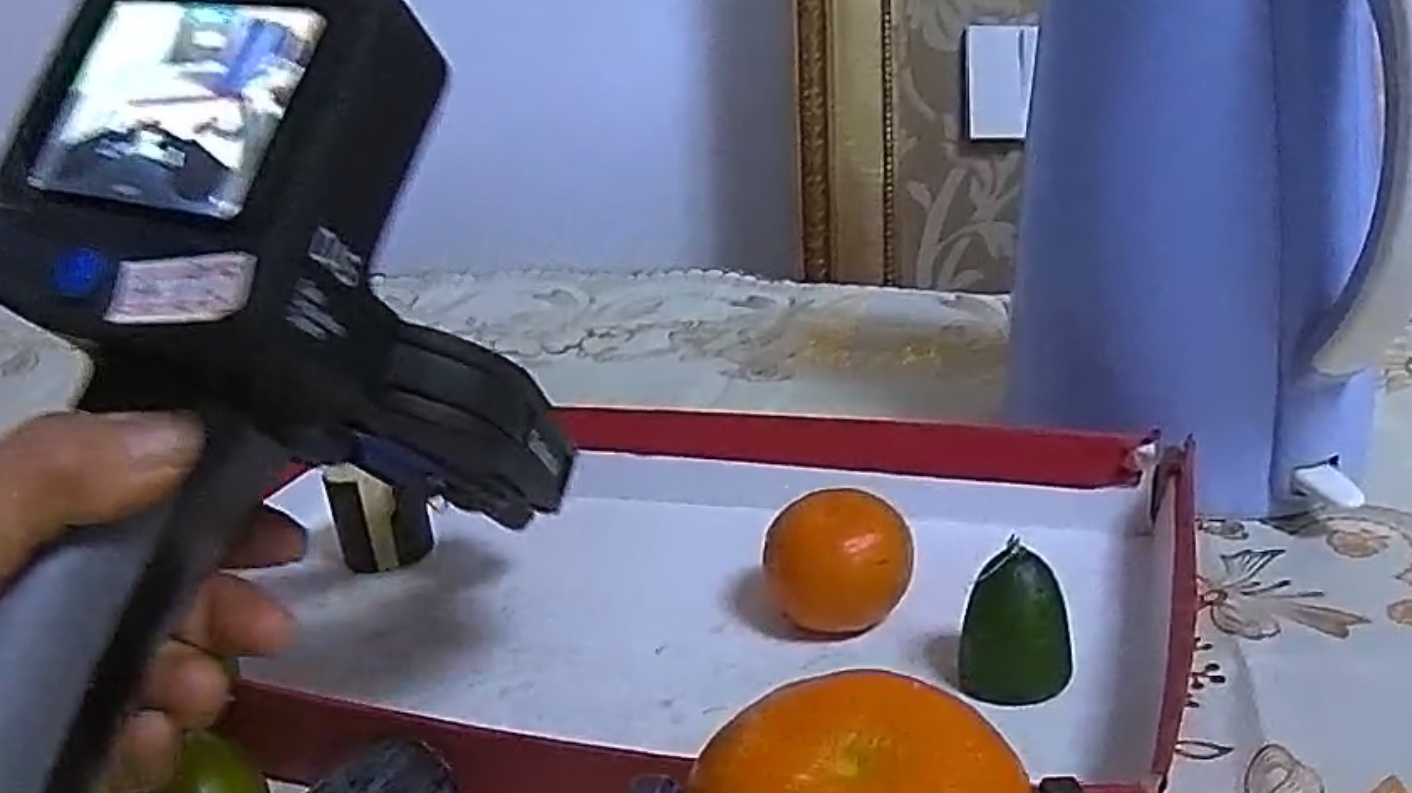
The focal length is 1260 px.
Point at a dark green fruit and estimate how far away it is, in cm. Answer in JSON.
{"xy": [1013, 617], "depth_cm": 32.8}
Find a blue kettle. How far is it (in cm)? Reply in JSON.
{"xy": [1255, 42], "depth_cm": 38.3}
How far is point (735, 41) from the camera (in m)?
1.011
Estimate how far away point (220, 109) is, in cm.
19.6
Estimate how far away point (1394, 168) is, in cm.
34.8
